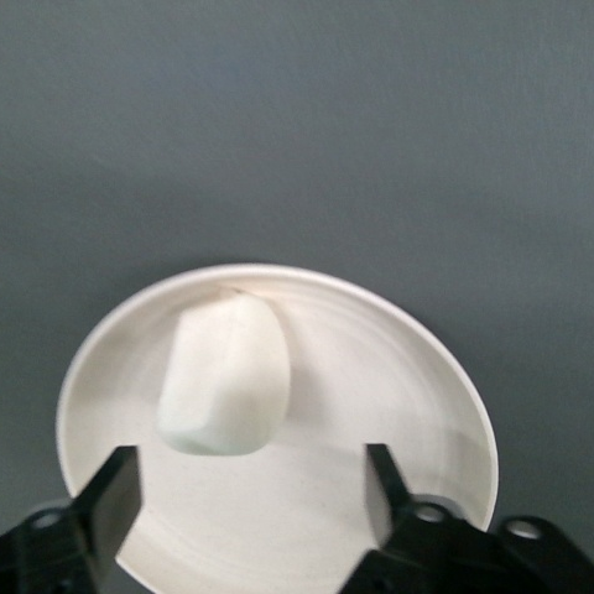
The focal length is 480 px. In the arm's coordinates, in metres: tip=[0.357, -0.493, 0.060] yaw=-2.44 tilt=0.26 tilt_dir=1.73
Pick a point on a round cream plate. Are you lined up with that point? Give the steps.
Round cream plate: pixel (378, 371)
Spot straight below the gripper: (265, 441)
Error right in the image ≈ 0.044 m
Error up in the image ≈ 0.014 m
Image right, in the arm's axes = (cos(yaw), sin(yaw)) = (cos(-2.44), sin(-2.44)) = (-0.764, -0.645)
Image up, in the arm's axes = (-sin(yaw), cos(yaw)) = (0.645, -0.764)
Move = error right × image right + error up × image up = 0.044 × (-0.764, -0.645) + 0.014 × (0.645, -0.764) = (-0.025, -0.039) m
Goal = tip + move = (0.357, -0.493) + (-0.025, -0.039) = (0.332, -0.532) m
Distance to move = √((-0.025)² + (-0.039)²) = 0.046 m
Lined up (within 0.02 m)? 0.046 ≥ 0.02, so no
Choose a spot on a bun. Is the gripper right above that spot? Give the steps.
Bun: pixel (227, 380)
Spot straight below the gripper: (265, 441)
Error right in the image ≈ -0.015 m
Error up in the image ≈ 0.026 m
Image right, in the arm's axes = (cos(yaw), sin(yaw)) = (cos(-2.44), sin(-2.44)) = (-0.764, -0.645)
Image up, in the arm's axes = (-sin(yaw), cos(yaw)) = (0.645, -0.764)
Move = error right × image right + error up × image up = -0.015 × (-0.764, -0.645) + 0.026 × (0.645, -0.764) = (0.028, -0.010) m
Goal = tip + move = (0.357, -0.493) + (0.028, -0.010) = (0.385, -0.503) m
Distance to move = √(0.028² + (-0.010)²) = 0.030 m
Lined up (within 0.02 m)? 0.030 ≥ 0.02, so no
